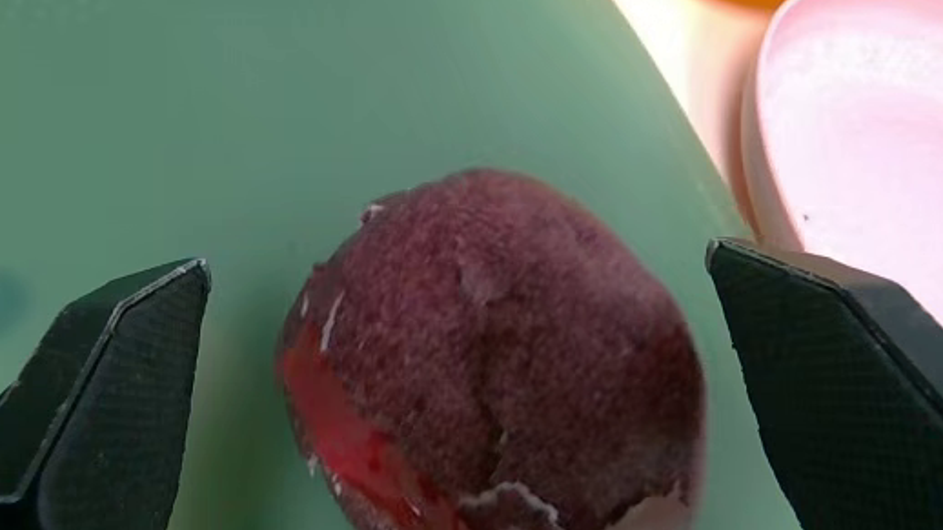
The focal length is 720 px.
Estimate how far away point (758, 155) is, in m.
0.198
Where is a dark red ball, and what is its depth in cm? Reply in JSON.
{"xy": [496, 383], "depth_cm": 8.9}
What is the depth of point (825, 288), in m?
0.077
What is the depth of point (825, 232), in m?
0.199
